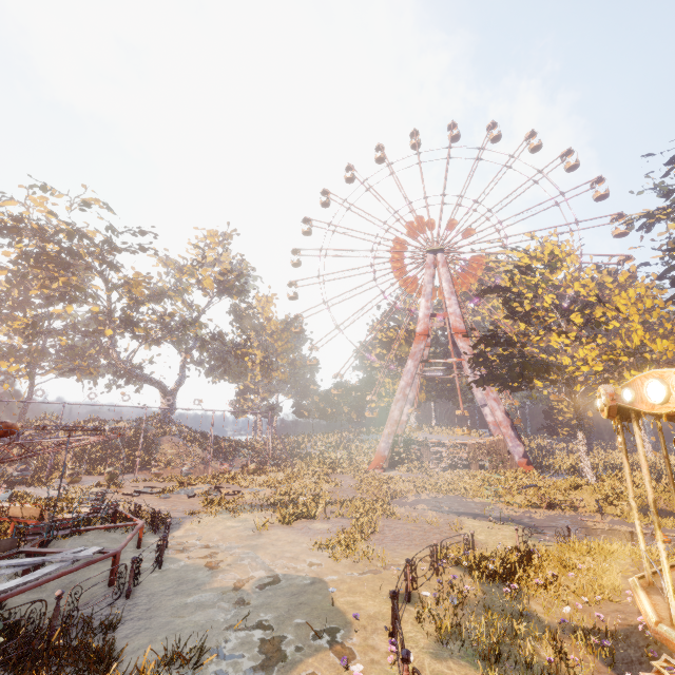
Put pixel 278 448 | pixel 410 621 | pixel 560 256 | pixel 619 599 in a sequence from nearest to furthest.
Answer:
pixel 410 621 < pixel 619 599 < pixel 560 256 < pixel 278 448

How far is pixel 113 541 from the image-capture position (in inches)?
500

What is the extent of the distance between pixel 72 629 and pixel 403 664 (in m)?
7.15

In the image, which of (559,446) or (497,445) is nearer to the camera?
(497,445)

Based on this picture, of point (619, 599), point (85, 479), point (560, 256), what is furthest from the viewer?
point (85, 479)

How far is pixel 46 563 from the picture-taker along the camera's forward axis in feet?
36.2

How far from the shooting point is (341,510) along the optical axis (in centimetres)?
1797

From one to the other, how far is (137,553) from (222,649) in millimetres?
7000

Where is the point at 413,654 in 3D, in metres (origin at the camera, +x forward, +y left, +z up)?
(6.60, -1.49, -6.20)

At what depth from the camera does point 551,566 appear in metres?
10.8

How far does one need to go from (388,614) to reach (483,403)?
125 feet

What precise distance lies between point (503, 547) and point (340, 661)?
29.4 feet

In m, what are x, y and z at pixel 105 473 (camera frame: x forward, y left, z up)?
(28.39, 19.47, -11.40)

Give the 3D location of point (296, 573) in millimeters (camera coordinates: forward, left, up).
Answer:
(10312, 1241, -7203)

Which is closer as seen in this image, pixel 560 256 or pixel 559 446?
pixel 560 256

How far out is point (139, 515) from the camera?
14828 mm

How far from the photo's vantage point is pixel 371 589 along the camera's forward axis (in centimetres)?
937

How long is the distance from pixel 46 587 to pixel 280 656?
26.5 ft

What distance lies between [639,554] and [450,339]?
32.3 metres

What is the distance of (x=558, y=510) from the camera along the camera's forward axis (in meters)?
21.3

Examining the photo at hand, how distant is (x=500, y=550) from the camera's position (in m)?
12.4

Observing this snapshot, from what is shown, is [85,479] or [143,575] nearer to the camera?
[143,575]

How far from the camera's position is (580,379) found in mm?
23812
